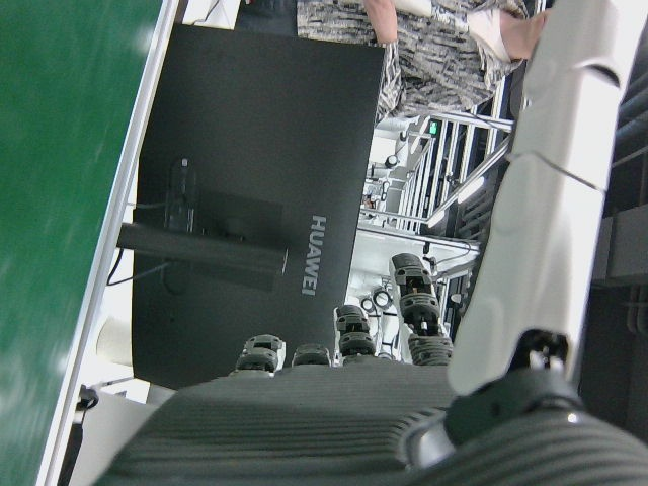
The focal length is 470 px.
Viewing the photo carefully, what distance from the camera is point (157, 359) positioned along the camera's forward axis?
716 mm

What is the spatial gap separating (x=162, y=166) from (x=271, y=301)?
242 mm

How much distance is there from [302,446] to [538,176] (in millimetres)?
65

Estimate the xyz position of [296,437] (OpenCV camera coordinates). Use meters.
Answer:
(-0.006, 0.037, 0.090)

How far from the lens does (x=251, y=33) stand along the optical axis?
60.4cm

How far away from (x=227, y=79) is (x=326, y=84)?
0.132m

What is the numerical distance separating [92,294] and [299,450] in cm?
21.3

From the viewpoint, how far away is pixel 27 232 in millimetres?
204

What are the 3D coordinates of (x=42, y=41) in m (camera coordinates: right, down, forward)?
(-0.117, -0.085, 0.193)

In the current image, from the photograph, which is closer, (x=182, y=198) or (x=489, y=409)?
(x=489, y=409)

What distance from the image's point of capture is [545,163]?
8.3cm

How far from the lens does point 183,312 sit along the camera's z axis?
0.689m

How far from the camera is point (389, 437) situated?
0.086 metres

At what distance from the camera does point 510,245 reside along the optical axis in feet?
0.273

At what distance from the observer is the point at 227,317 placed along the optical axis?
2.219ft

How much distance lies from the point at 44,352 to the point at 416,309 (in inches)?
7.03

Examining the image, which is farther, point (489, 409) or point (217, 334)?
point (217, 334)

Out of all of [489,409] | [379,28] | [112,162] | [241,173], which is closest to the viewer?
[489,409]

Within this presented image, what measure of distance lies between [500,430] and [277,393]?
0.156 feet

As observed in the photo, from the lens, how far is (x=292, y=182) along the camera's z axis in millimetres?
629

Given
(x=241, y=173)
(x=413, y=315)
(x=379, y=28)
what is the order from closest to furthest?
(x=413, y=315), (x=241, y=173), (x=379, y=28)

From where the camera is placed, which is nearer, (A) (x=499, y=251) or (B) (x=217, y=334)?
(A) (x=499, y=251)

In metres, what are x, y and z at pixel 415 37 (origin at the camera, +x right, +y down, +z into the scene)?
(0.256, -0.592, 1.332)
